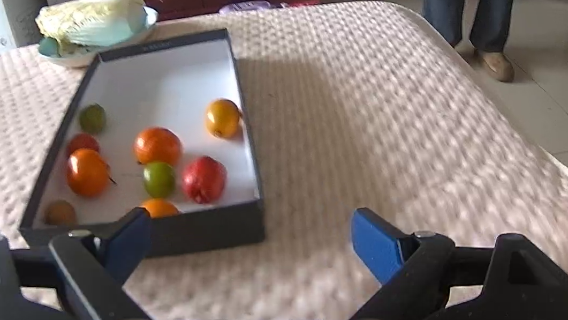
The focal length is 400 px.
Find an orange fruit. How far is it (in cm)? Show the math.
Location: (154, 144)
Edges: (134, 145), (182, 147)
Span in the image = √((182 - 134)² + (147 - 145)²) = 48 px
Real span ≈ 4.1 cm
Depth = focal length · real span / span in the image = 400 · 4.1 / 48 = 34.2 cm
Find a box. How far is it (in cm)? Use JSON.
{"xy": [166, 81], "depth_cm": 47.4}
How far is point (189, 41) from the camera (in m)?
0.494
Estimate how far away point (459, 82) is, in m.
0.403
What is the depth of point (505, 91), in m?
1.268
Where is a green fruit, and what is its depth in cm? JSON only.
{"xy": [160, 180], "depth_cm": 29.6}
